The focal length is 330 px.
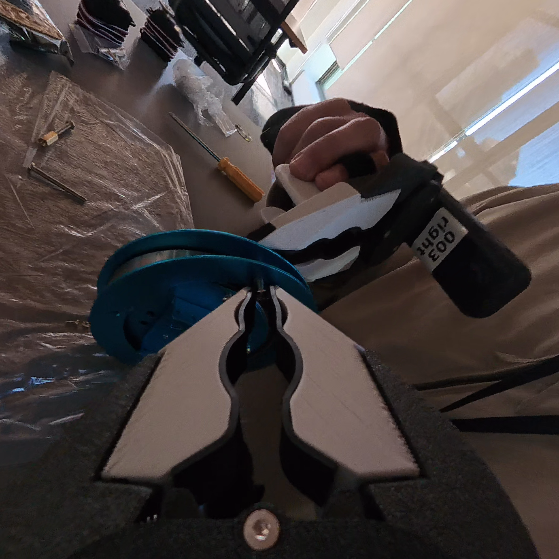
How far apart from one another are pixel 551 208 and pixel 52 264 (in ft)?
1.42

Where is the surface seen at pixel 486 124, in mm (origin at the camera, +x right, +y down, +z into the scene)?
(1355, -987, 2353)

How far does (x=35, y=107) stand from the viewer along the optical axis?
0.26 metres

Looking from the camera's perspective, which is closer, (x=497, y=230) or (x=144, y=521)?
(x=144, y=521)

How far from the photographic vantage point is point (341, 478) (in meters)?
0.06

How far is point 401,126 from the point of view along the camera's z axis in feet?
9.81

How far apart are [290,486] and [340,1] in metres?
6.24

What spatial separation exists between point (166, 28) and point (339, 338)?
0.52 metres

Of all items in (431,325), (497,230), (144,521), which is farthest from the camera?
(497,230)

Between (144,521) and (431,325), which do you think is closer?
(144,521)

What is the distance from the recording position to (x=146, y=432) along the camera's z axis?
6.6cm

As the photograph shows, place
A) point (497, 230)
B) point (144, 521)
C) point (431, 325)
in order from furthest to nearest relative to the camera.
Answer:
point (497, 230) → point (431, 325) → point (144, 521)

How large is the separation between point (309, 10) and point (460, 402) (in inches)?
243.30

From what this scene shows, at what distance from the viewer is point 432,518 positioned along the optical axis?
0.173 feet

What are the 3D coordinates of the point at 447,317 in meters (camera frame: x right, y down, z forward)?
(0.155, 0.038, 0.306)

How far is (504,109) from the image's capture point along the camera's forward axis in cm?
230.2

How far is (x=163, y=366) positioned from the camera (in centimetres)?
8.6

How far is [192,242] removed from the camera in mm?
145

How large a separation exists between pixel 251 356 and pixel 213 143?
1.188 ft

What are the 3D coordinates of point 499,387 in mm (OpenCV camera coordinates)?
(168, 86, 248)

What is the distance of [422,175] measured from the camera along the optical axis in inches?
8.15

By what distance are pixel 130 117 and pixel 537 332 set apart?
418 mm
